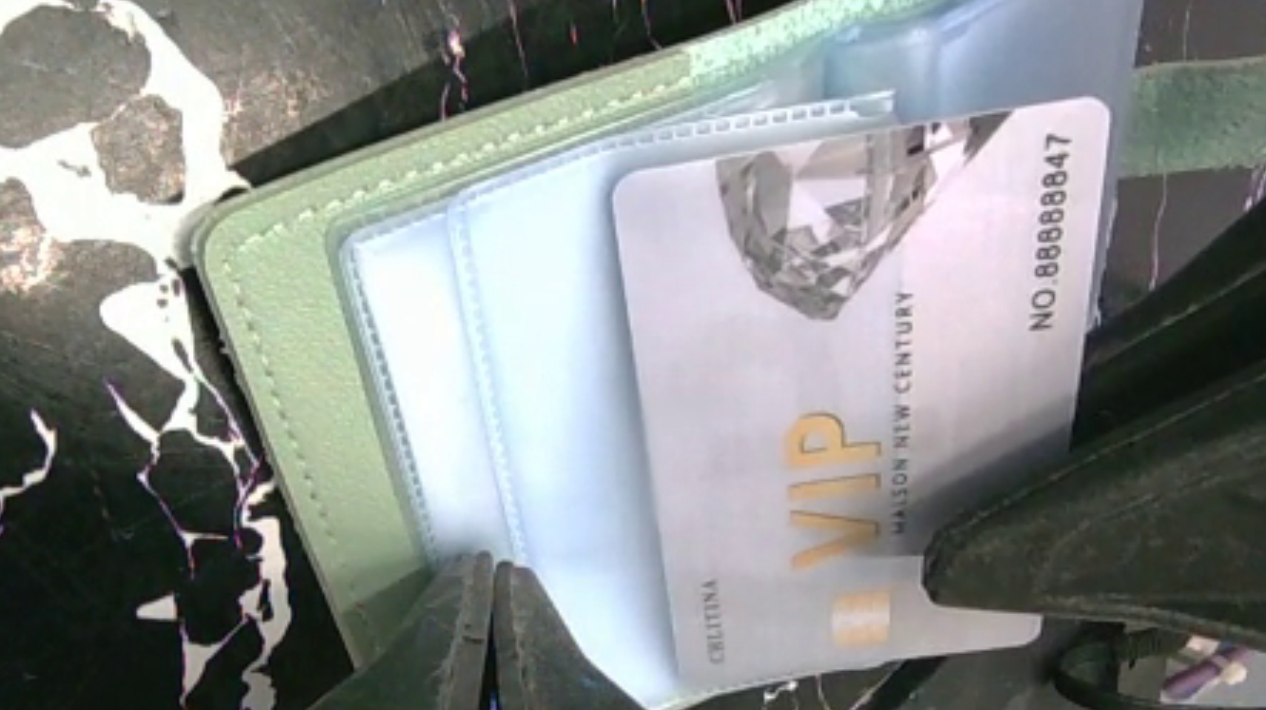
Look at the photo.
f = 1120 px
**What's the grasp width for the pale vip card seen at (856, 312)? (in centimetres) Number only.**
5.3

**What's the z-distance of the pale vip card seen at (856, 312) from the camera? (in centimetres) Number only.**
13.1

